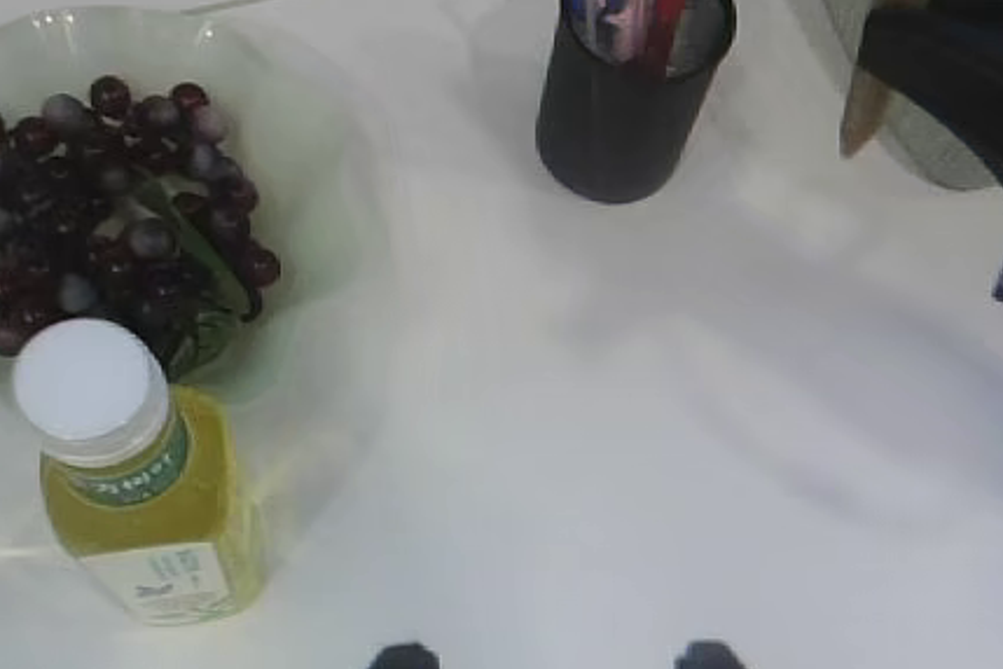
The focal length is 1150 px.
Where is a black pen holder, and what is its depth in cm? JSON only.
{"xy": [616, 120], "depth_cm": 54.9}
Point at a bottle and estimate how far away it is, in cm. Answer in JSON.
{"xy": [143, 492], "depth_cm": 36.9}
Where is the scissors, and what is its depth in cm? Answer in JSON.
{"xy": [632, 15], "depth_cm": 54.2}
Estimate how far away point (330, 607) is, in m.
0.518
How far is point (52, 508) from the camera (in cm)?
38.7
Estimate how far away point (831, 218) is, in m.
0.626
